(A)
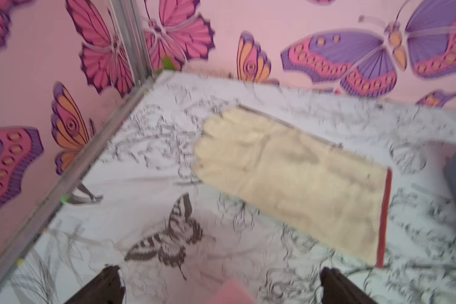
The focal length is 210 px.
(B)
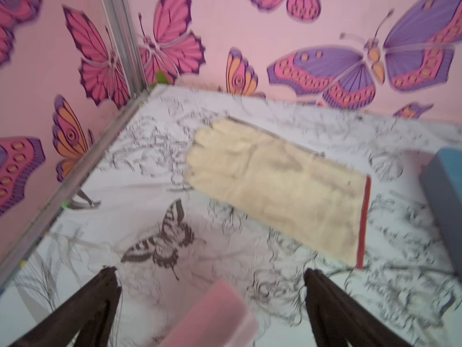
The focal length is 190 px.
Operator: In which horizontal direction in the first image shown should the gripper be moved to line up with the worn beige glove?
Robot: right
